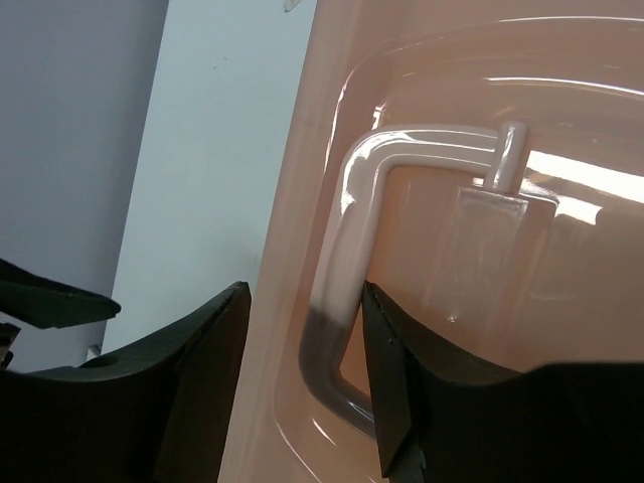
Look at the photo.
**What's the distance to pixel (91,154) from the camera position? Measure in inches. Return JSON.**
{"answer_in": 24.8}

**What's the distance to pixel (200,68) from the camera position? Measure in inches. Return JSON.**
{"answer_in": 21.6}

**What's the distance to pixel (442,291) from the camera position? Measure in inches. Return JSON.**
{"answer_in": 5.0}

